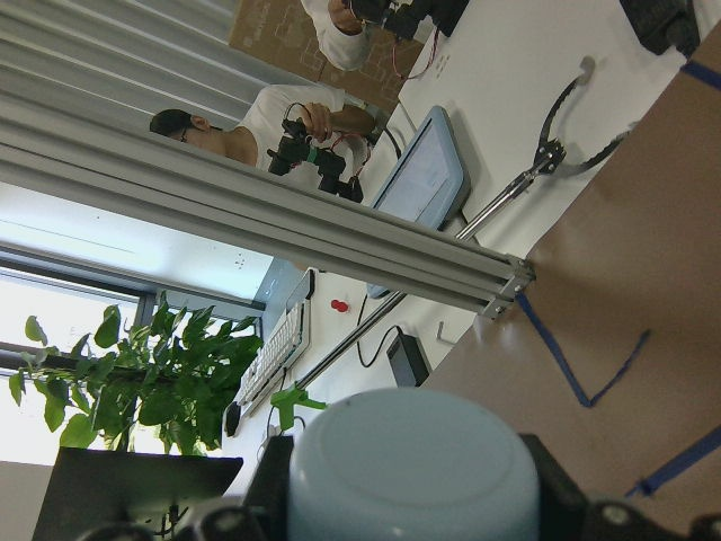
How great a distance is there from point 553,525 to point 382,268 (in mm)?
358

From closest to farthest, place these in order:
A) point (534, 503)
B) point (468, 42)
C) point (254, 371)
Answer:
1. point (534, 503)
2. point (468, 42)
3. point (254, 371)

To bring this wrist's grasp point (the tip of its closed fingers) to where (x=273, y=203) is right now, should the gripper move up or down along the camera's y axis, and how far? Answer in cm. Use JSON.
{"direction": "up", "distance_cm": 11.0}

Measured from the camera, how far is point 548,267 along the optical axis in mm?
506

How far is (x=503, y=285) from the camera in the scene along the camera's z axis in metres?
0.516

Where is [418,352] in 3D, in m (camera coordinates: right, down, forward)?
(0.084, 0.123, 0.791)

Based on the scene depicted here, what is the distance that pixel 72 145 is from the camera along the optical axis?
35.5cm

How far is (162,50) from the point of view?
3011 mm

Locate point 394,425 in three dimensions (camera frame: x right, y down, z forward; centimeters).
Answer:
(0.8, 3.8, 12.8)

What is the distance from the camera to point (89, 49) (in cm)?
294.3

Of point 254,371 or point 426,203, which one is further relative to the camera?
point 254,371

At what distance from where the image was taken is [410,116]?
3.427 feet

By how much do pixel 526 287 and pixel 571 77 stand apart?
30.9 centimetres

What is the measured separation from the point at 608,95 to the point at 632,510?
0.590 meters

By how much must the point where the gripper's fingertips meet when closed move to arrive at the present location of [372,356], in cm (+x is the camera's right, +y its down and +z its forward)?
(0.5, 9.4, 76.5)

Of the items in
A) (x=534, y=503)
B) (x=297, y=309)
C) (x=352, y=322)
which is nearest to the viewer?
(x=534, y=503)

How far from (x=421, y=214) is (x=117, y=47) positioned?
111.89 inches

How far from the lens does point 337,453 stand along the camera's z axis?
12.0 centimetres

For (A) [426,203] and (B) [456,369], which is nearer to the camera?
(B) [456,369]

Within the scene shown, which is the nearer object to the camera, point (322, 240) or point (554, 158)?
point (322, 240)

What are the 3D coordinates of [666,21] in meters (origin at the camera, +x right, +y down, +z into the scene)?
(0.299, -0.245, 0.512)

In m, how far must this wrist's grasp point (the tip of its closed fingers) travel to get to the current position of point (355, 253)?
0.305

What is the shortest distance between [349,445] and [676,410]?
0.336 m

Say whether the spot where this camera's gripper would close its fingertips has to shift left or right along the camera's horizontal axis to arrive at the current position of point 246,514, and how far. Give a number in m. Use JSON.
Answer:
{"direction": "left", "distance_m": 0.036}

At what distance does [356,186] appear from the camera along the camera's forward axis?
118.2cm

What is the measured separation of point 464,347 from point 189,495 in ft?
2.376

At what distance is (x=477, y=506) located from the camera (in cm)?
10.6
